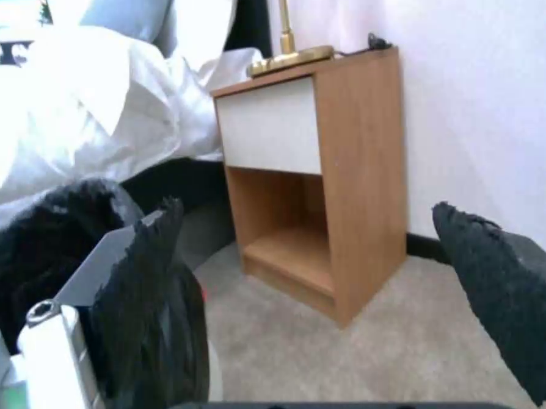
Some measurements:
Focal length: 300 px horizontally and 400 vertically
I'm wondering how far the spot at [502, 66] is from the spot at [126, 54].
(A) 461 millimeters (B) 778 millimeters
B
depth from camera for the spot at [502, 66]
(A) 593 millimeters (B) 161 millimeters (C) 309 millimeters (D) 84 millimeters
A
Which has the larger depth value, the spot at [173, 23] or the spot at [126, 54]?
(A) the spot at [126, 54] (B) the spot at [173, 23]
B
